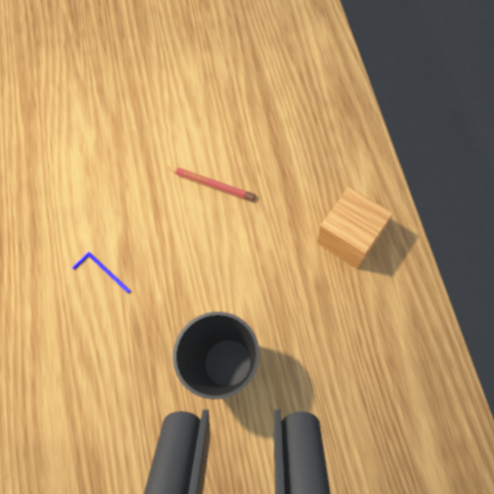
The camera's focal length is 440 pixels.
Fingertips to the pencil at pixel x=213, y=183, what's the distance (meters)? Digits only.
0.417
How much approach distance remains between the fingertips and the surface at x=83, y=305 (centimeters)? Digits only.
32.6
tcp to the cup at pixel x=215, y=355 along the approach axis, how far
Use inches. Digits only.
11.0
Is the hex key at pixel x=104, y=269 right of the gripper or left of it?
left
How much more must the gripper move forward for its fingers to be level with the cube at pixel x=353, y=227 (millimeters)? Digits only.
323
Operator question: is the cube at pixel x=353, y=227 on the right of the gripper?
yep
